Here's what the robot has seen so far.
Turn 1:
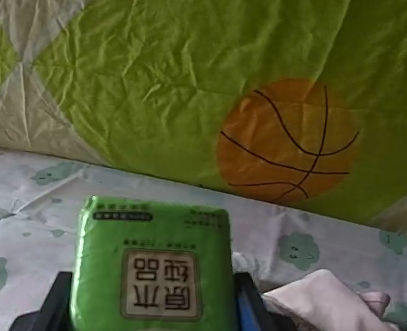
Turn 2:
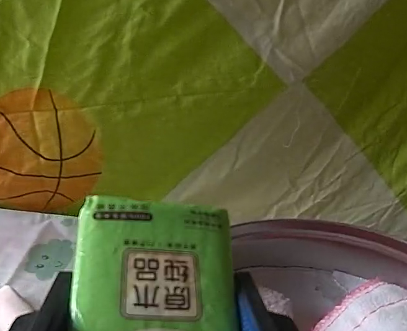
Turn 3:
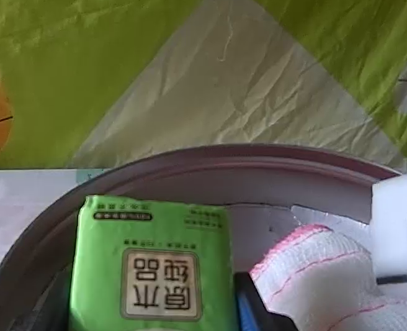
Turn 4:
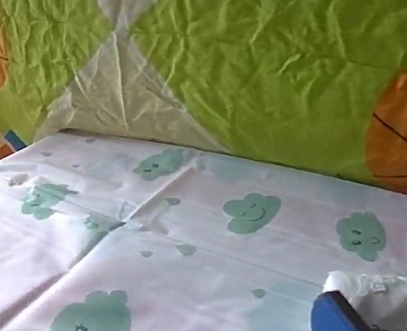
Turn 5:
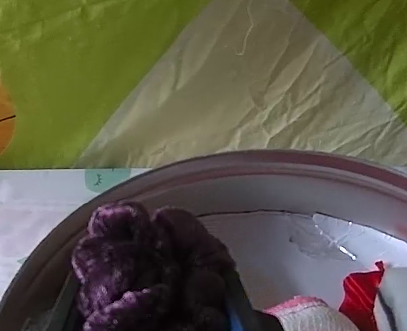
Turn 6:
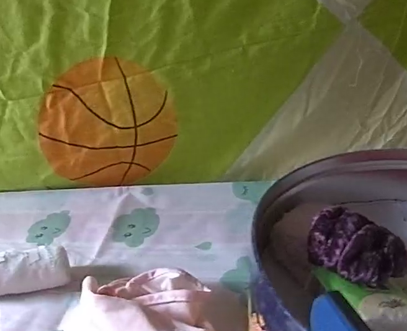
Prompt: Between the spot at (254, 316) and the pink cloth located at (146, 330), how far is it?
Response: 5.8 centimetres

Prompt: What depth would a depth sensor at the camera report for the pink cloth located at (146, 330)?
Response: 18.7 centimetres

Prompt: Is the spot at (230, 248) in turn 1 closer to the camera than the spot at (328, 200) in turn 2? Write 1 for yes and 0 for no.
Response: 1

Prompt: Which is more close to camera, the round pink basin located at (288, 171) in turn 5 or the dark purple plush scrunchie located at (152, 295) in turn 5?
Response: The dark purple plush scrunchie

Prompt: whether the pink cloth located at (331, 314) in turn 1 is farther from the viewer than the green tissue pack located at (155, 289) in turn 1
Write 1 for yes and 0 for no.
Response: 1

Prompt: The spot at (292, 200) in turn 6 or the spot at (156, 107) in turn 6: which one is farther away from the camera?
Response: The spot at (156, 107) in turn 6

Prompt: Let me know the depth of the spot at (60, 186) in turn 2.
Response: 37.7 centimetres

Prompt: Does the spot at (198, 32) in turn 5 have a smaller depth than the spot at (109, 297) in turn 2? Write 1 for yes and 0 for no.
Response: 0

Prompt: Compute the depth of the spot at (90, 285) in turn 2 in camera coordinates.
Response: 9.6 centimetres

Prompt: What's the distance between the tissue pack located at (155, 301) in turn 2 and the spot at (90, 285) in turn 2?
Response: 1.9 centimetres

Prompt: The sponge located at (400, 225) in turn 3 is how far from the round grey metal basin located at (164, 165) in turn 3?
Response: 14.7 centimetres

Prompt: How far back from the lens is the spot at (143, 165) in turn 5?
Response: 33.7 centimetres

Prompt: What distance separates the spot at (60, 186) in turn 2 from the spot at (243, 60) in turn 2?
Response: 22.4 centimetres

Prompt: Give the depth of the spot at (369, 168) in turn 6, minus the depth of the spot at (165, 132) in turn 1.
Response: -10.3 centimetres

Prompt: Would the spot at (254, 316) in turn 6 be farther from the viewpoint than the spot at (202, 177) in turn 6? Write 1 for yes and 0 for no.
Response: 0

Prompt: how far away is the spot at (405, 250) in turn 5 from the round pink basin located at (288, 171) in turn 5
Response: 10.0 centimetres

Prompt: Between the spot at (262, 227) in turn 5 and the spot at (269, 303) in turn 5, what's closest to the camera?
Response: The spot at (269, 303) in turn 5

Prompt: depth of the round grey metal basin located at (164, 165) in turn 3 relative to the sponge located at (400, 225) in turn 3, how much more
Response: 9.3 centimetres

